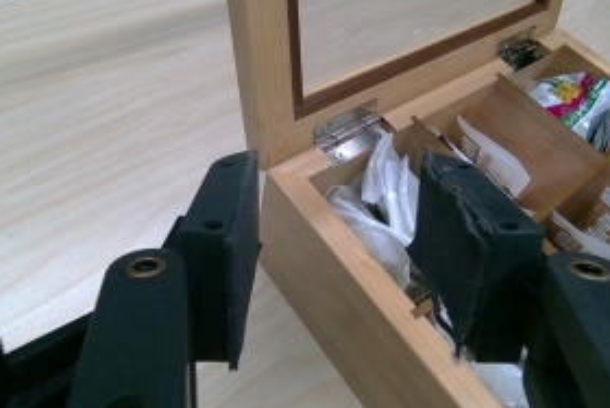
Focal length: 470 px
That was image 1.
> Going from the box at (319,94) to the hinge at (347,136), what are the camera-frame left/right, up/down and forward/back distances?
0.5 inches right, 0.7 inches down, 0.5 inches forward.
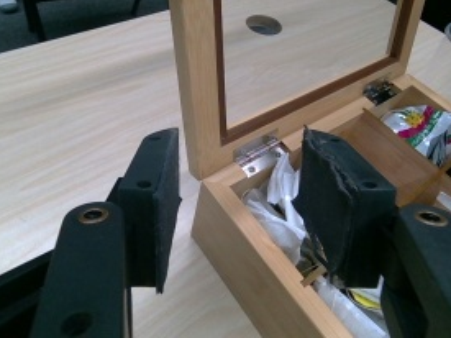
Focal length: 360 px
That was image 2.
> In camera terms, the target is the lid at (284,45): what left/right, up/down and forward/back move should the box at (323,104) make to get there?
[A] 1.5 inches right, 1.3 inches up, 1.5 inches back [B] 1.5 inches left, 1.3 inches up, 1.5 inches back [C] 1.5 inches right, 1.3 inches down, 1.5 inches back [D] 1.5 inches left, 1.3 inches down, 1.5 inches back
B
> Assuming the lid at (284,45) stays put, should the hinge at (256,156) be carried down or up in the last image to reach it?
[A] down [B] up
B
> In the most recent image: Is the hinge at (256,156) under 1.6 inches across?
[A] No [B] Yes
B
